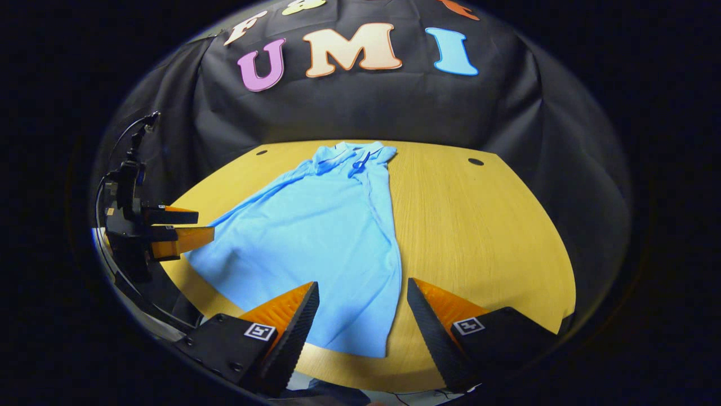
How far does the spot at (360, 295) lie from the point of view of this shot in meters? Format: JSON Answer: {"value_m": 0.195}
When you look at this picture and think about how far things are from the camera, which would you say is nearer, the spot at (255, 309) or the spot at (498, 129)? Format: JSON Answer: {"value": "spot at (255, 309)"}
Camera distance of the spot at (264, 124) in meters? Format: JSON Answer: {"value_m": 0.654}
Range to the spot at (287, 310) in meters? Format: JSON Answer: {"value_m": 0.091}
